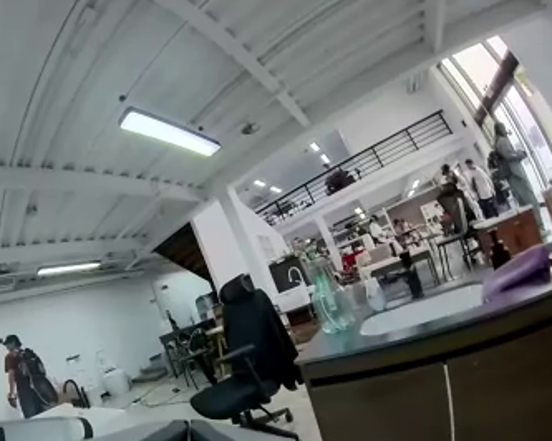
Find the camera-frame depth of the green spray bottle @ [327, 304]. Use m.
0.927 m
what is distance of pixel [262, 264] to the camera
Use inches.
149.2 in
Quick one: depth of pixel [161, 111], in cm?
232.5 cm
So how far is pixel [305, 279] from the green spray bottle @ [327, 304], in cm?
276.6 cm
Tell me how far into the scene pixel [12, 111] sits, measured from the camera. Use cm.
126.1 cm
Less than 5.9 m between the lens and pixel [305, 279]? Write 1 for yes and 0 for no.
1
